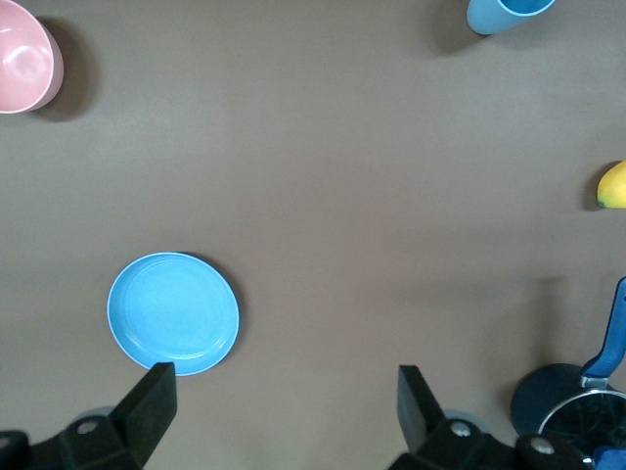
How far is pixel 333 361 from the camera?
60.7 centimetres

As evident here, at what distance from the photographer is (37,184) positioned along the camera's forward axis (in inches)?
21.65

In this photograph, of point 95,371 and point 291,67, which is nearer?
point 291,67

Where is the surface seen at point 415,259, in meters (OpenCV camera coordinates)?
(0.150, 0.035, 0.571)

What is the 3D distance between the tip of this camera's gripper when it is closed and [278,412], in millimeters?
520

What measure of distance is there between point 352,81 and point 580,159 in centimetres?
34.7

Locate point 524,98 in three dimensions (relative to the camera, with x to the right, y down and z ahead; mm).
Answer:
(292, -193, 524)

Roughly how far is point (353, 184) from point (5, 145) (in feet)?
1.65

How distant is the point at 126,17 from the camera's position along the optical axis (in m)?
0.50

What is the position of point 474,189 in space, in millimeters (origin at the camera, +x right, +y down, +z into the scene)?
(232, -69, 550)

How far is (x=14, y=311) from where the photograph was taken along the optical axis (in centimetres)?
59.0

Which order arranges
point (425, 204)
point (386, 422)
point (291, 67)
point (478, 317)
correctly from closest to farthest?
point (291, 67), point (425, 204), point (478, 317), point (386, 422)

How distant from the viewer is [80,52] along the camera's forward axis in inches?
20.22

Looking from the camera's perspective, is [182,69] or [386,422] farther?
[386,422]

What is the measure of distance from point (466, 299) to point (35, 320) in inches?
26.66

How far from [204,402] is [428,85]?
600 millimetres

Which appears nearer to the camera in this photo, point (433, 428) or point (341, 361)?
point (433, 428)

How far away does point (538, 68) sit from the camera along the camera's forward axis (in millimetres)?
516

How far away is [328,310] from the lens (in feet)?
1.93

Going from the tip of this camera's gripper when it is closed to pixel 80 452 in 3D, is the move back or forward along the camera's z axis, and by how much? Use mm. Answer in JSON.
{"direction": "back", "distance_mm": 68}

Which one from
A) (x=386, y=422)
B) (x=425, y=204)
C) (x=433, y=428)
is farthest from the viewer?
(x=386, y=422)

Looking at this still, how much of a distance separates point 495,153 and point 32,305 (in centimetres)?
73.9

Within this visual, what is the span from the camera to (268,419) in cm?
62.8

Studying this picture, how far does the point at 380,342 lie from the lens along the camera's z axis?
1.966ft

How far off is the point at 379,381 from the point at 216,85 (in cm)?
51.3

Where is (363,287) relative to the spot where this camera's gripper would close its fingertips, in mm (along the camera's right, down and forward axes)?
(84, 18, 417)

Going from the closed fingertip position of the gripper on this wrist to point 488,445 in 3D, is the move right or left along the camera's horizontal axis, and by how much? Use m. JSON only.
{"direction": "right", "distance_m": 0.058}
